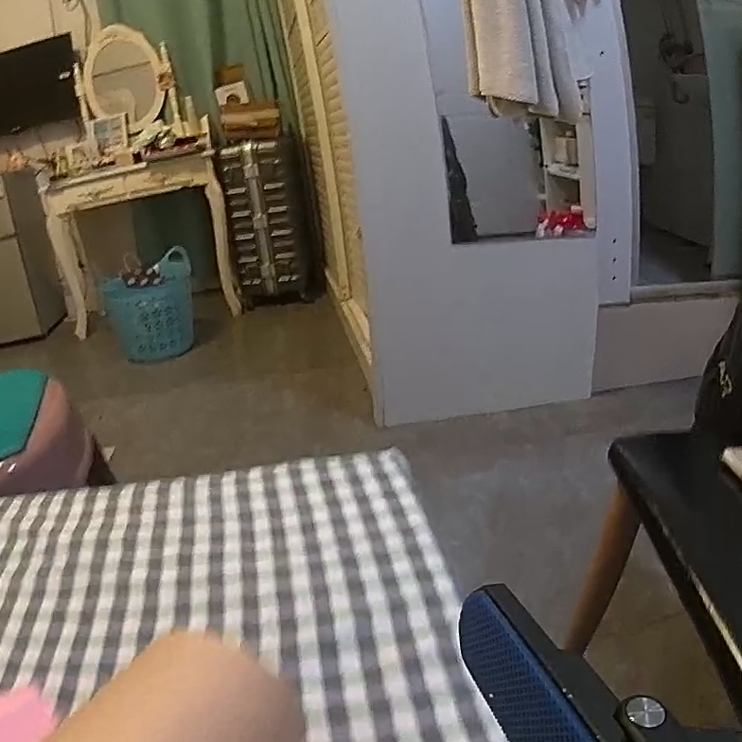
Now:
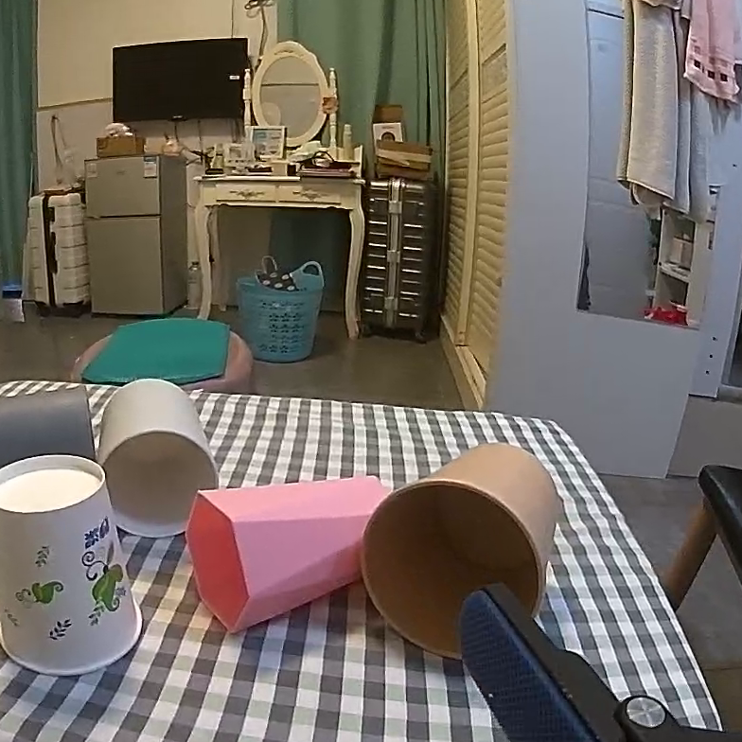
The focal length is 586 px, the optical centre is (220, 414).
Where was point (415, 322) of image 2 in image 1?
[296, 283]
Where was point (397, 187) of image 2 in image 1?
[248, 150]
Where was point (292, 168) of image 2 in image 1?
[138, 156]
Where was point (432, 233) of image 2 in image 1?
[296, 187]
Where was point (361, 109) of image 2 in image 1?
[199, 77]
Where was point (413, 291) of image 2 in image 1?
[287, 252]
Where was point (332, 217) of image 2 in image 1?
[189, 195]
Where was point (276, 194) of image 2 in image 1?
[125, 186]
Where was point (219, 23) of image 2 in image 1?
[39, 23]
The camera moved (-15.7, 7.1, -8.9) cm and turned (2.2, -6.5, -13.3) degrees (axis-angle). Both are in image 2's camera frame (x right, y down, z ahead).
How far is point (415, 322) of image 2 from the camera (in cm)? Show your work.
In image 1: (296, 283)
Lens distortion: too large to triangulate
Depth: about 247.9 cm
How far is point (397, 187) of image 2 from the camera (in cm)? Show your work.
In image 1: (248, 150)
Lens distortion: too large to triangulate
Depth: about 227.1 cm
